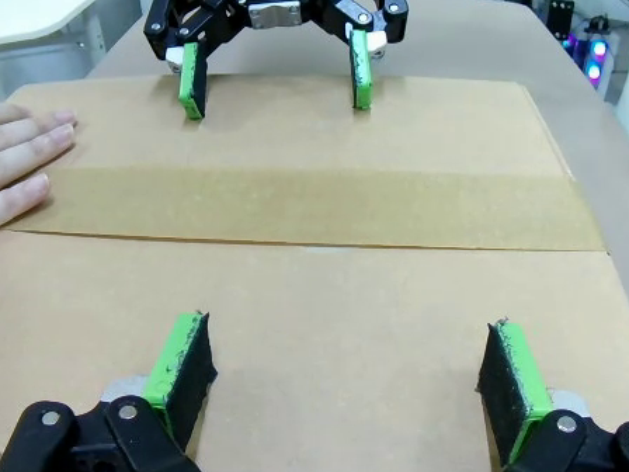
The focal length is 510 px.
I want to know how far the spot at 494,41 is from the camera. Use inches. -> 23.2 in.
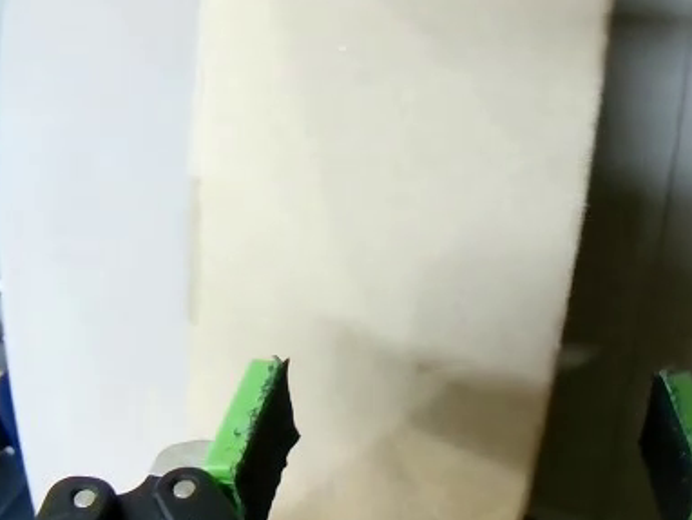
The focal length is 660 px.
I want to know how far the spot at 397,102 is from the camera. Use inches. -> 5.6 in.
